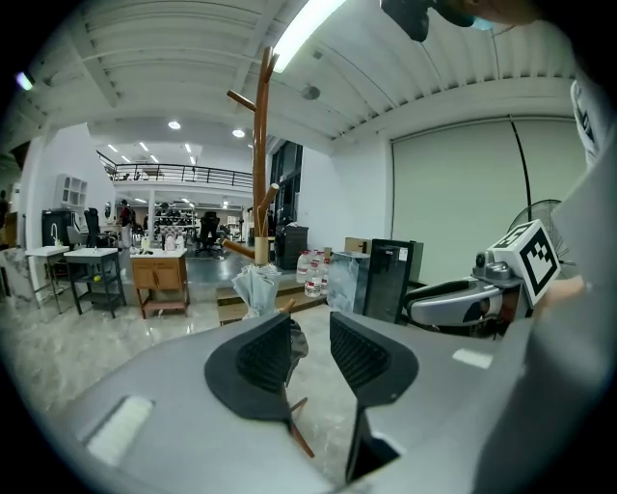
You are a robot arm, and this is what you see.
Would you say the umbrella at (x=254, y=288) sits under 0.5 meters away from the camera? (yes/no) yes
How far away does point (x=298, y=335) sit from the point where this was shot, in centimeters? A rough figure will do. 44 centimeters
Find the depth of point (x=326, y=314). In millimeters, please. 1761 millimeters
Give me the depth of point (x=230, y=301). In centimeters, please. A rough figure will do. 161 centimeters
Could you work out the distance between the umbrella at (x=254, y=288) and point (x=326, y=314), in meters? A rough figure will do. 1.72 meters
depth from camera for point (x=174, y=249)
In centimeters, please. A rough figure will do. 134 centimeters
